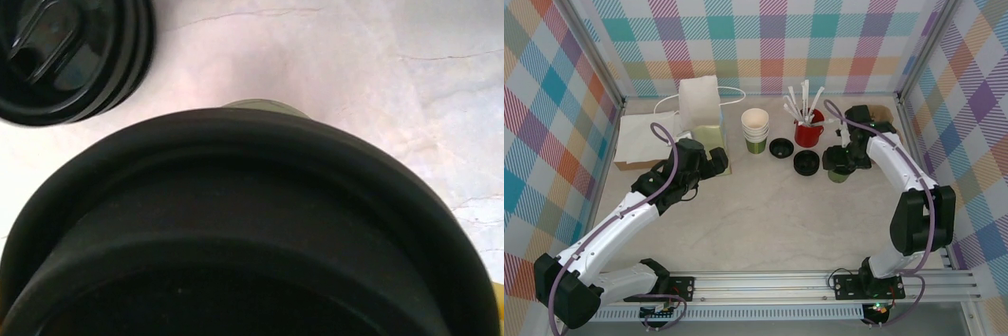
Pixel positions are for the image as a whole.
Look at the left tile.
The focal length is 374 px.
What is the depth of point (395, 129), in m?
0.195
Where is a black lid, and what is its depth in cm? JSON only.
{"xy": [247, 237], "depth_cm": 4.4}
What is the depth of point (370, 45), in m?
0.188
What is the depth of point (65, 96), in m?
0.165
